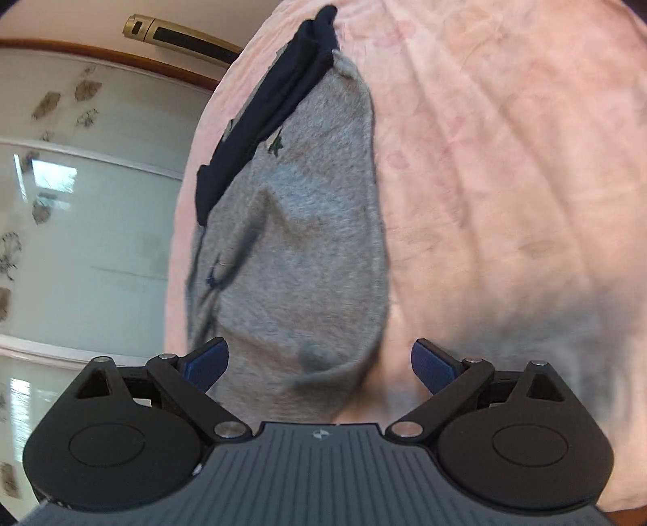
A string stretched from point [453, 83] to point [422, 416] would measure 17.6 centimetres.
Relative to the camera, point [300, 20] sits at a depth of 37.2 centimetres.
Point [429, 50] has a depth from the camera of 16.1 centimetres.
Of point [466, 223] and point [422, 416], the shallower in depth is point [422, 416].
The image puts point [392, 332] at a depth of 16.0 centimetres.
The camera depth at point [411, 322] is 15.2 centimetres.
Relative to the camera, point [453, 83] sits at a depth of 14.2 centimetres.
